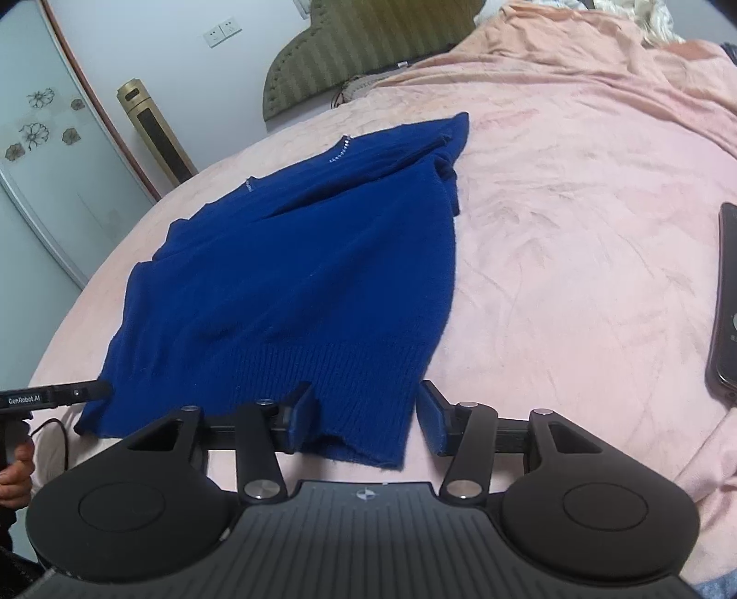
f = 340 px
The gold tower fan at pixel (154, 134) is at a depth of 1160 mm.
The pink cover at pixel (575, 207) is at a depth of 196 mm.
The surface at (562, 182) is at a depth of 217 mm.
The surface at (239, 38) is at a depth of 1148 mm.
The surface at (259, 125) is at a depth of 1453 mm.
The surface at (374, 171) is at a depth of 323 mm.
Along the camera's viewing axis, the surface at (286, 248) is 280 mm out.
